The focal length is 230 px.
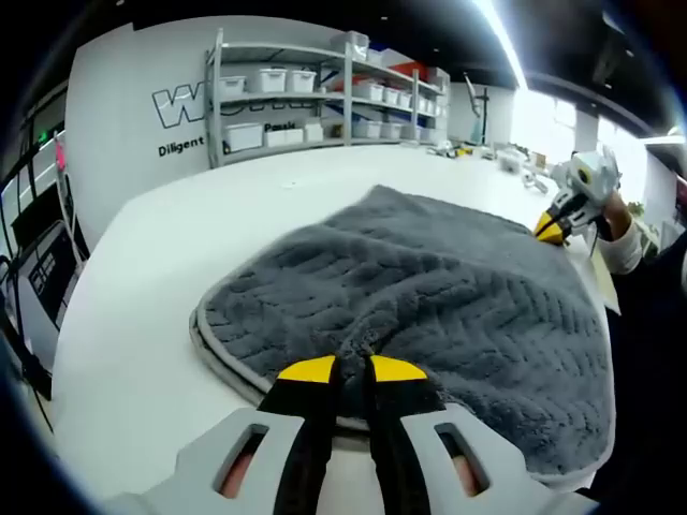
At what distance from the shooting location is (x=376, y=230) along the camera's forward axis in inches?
8.77

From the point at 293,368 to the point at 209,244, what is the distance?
0.227 metres

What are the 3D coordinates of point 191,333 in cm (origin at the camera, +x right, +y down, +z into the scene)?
(-10.9, 5.3, 12.5)

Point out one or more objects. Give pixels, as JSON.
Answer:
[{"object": "table", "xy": [140, 311]}]

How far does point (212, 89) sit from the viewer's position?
1466 mm

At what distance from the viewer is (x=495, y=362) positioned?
0.344ft

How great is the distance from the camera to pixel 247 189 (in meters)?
0.459

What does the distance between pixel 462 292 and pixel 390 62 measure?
4673 millimetres

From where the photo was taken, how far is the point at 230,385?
0.106 m

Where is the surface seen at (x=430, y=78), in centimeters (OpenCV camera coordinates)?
(175.9, -375.8, 347.5)

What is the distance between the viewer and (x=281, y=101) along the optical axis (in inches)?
88.65

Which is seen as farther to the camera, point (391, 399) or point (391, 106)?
point (391, 106)

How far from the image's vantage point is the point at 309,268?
0.177 m

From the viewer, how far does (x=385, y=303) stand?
5.57 inches

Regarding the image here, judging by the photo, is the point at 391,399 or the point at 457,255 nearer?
the point at 391,399

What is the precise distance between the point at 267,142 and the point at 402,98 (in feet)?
7.337

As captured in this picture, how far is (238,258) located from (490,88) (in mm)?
6731

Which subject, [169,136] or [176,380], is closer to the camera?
[176,380]
